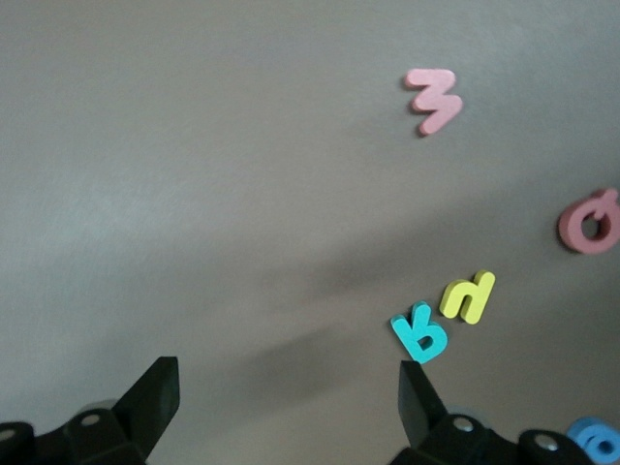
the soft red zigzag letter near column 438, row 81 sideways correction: 79 millimeters right.
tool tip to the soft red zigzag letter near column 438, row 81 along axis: 52 millimeters.
